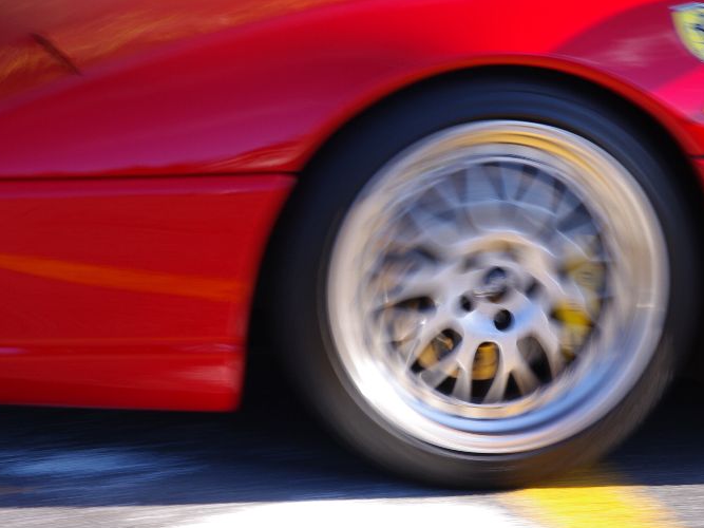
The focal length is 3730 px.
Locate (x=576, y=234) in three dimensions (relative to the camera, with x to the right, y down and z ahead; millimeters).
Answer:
(363, -47, 6026)

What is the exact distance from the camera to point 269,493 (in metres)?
6.20

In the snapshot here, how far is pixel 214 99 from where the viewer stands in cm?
575

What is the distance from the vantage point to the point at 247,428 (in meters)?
6.69

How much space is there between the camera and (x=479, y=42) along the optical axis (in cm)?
579

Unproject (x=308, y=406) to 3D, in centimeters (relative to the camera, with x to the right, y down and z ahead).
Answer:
(-7, 23, 606)

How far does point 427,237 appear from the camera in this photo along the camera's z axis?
595 cm

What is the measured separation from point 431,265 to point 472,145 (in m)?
0.25

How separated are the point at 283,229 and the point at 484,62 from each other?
407 millimetres

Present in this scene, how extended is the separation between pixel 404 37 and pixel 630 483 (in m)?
0.99

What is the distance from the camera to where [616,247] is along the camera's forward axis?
19.8ft

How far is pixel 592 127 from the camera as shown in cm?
587

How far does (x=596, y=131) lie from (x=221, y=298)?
25.5 inches

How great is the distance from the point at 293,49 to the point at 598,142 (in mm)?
503

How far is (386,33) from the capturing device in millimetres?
5817

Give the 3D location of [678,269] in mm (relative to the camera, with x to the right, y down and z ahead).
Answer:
(527, 10, 6026)

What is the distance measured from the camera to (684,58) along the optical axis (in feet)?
19.4

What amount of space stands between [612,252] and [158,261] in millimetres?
769
